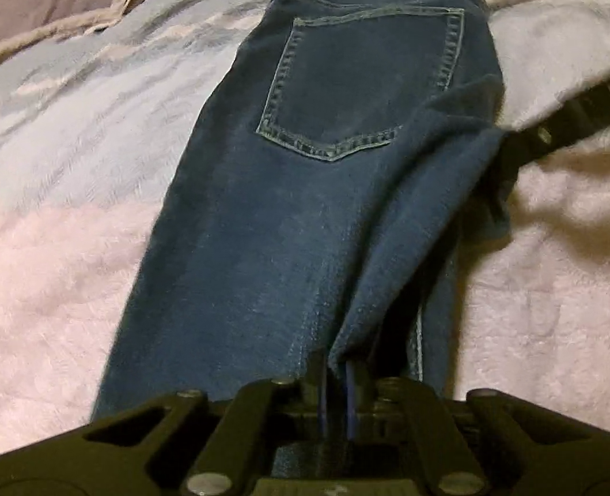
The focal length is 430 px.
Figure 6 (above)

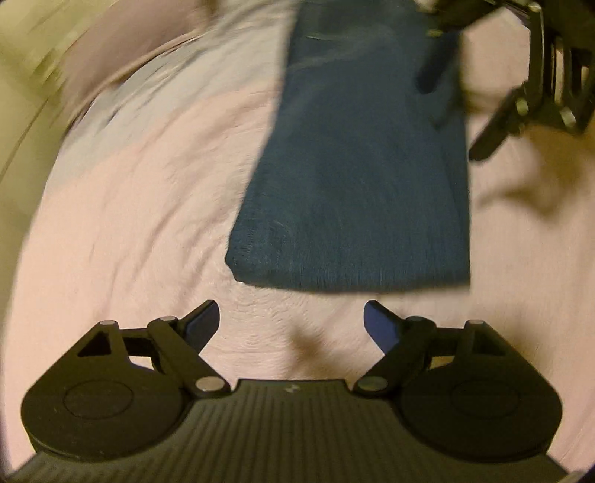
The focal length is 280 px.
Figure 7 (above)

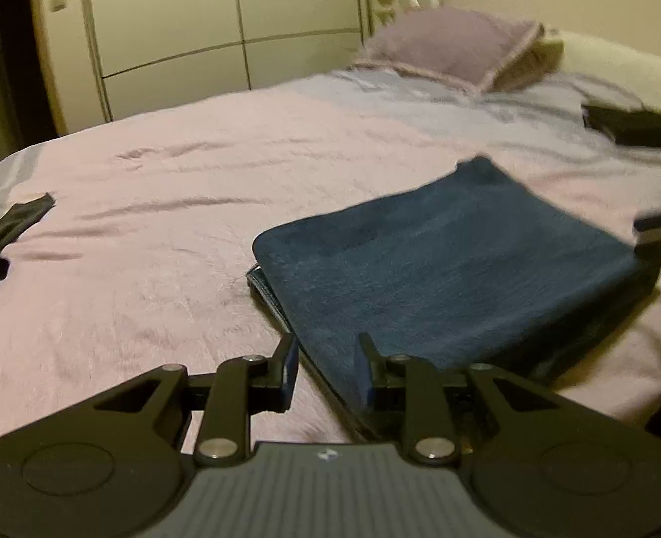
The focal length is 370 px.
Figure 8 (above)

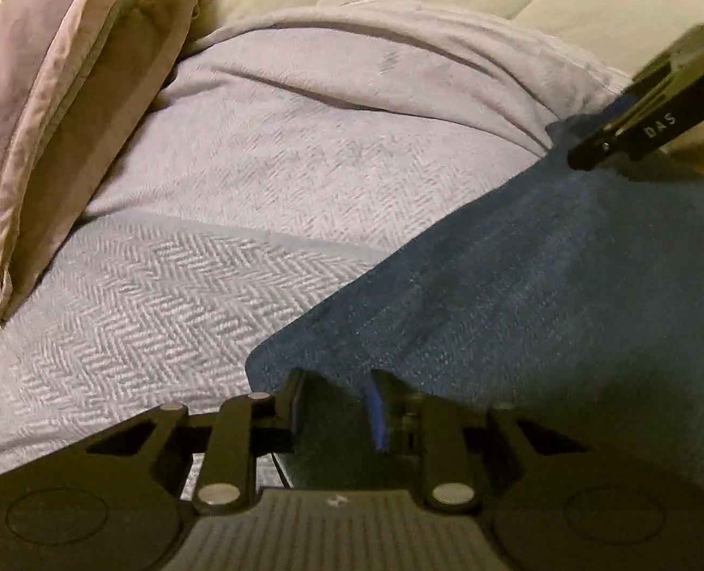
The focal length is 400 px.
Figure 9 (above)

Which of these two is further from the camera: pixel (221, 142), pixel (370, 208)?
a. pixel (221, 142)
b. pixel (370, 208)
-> a
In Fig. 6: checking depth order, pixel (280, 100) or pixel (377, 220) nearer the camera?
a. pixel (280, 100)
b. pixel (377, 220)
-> b
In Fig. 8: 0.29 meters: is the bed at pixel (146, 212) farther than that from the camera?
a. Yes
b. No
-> a
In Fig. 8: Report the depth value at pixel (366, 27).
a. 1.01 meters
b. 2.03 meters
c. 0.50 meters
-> b
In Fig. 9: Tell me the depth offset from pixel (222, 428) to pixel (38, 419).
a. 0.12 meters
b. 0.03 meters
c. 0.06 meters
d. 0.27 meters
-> a
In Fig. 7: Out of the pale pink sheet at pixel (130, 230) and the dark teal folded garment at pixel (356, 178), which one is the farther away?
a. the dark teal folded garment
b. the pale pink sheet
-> b
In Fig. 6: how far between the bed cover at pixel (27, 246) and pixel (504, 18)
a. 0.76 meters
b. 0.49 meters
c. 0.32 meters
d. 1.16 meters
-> b
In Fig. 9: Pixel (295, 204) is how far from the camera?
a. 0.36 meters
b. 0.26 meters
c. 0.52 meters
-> b
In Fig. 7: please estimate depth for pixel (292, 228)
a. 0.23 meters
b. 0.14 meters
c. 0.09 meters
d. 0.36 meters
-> a
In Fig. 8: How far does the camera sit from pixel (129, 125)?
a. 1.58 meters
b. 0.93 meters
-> b
